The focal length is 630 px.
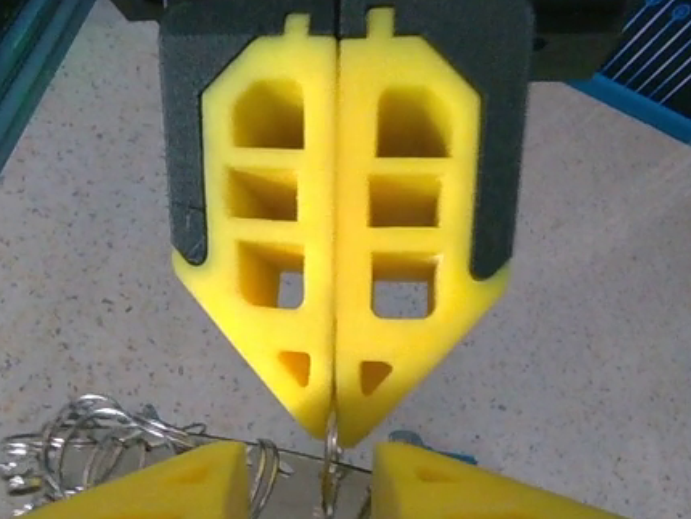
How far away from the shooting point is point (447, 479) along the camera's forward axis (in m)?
0.079

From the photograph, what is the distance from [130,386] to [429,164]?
0.225 meters

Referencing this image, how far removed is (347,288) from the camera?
9.3cm

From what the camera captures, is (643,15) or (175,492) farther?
(643,15)

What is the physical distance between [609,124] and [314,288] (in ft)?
2.124

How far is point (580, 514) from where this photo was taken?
7.0 centimetres

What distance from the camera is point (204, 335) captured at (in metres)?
0.305

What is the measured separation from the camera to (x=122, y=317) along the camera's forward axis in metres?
0.290

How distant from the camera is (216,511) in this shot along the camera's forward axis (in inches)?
2.75

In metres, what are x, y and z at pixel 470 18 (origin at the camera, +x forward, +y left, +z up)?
(0.084, -0.017, 0.032)

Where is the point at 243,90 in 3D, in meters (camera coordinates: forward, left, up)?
(0.089, 0.015, 0.024)

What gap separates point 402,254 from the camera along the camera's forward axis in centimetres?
9.3

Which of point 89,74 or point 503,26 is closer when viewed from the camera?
point 503,26

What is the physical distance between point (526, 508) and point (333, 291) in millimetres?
38

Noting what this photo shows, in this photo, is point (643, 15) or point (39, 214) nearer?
point (39, 214)

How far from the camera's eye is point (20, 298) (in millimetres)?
270

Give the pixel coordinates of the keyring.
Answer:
[92,434]

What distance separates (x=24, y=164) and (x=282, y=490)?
204mm
